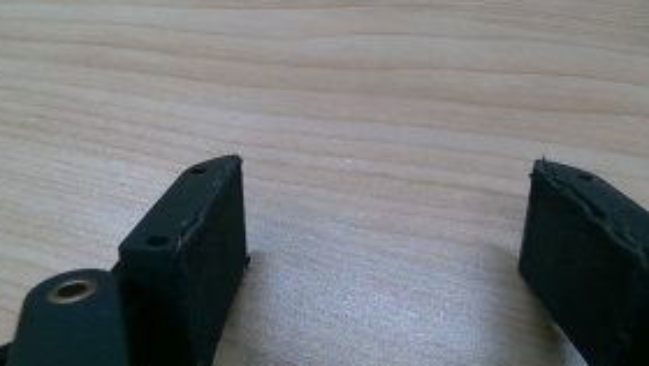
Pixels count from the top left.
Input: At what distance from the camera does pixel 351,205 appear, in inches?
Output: Pixel 351,205 sits about 4.6 inches away.
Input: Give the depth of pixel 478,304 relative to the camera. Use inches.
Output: Depth: 3.9 inches.
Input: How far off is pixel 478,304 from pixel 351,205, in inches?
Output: Roughly 1.4 inches in a straight line.
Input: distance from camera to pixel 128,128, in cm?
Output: I'd estimate 13.2 centimeters.
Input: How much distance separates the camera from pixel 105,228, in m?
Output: About 0.113 meters.
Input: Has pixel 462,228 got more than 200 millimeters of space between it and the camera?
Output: No
